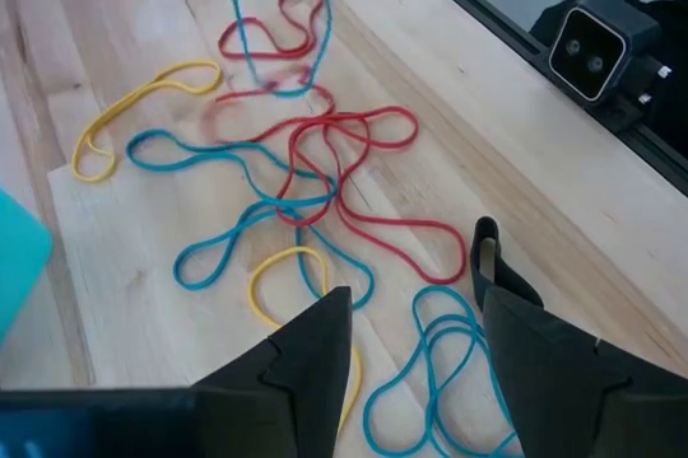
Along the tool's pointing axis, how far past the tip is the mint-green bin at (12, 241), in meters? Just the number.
0.103

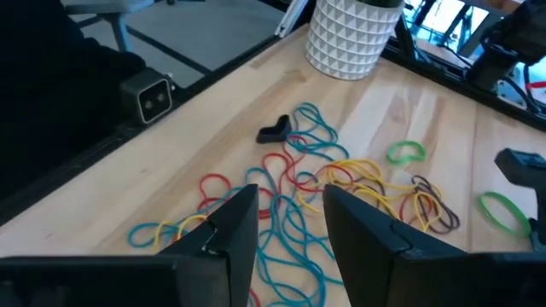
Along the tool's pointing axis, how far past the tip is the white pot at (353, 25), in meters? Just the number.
0.347

